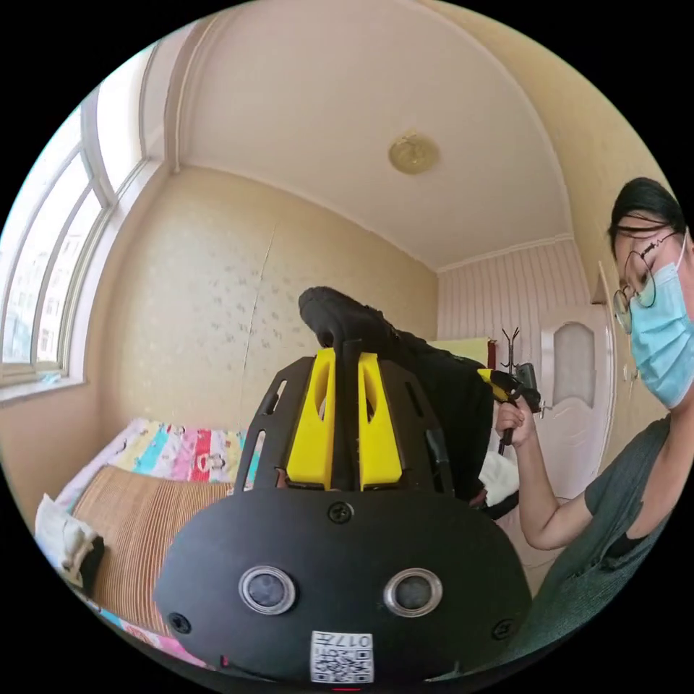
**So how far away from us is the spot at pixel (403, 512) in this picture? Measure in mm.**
46 mm

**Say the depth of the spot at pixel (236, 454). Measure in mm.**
1425 mm

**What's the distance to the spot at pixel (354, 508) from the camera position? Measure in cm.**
4.7 cm

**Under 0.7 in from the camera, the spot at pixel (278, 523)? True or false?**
false

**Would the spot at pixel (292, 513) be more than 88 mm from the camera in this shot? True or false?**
false

